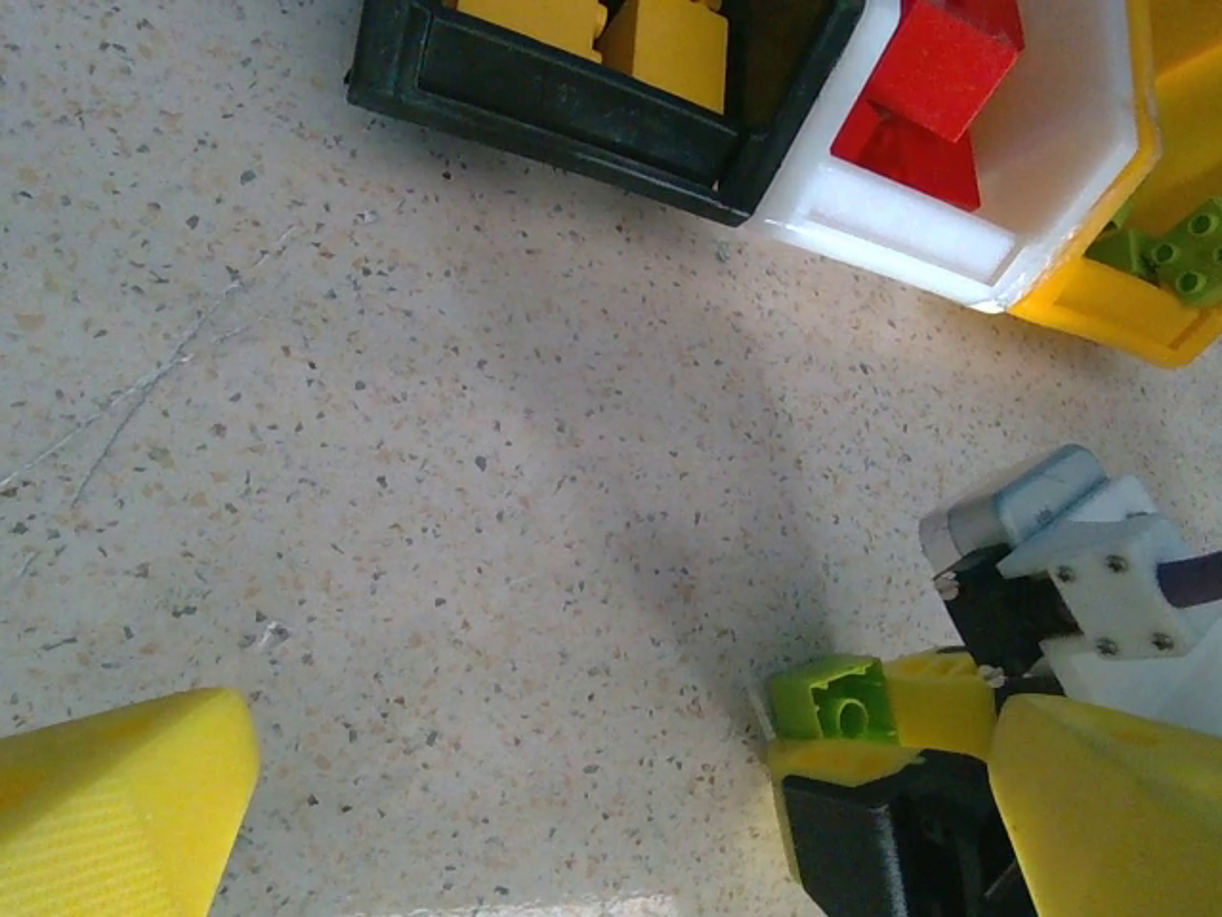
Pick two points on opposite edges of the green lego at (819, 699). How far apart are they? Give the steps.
Physical span ~ 3.5 cm
Opposite edges: (770, 699), (886, 699)
Span in the image = 886 - 770 = 116 px
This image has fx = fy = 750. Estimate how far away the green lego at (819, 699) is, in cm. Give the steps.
Distance = focal length * physical span / span in the image = 750 * 3.5 / 116 = 22.6 cm
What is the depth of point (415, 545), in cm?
20.0
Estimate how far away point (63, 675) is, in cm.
16.1
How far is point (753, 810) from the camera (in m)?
0.23
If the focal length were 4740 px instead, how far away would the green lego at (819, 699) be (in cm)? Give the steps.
Distance = focal length * physical span / span in the image = 4740 * 3.5 / 116 = 143.0 cm
